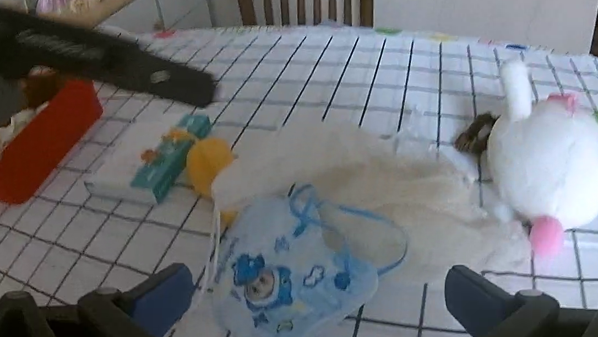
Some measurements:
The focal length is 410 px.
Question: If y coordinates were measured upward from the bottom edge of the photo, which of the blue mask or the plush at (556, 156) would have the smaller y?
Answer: the blue mask

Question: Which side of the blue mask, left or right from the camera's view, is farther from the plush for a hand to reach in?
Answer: left

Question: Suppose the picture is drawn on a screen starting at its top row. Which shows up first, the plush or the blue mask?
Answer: the plush

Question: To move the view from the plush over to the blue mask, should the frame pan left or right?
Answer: left

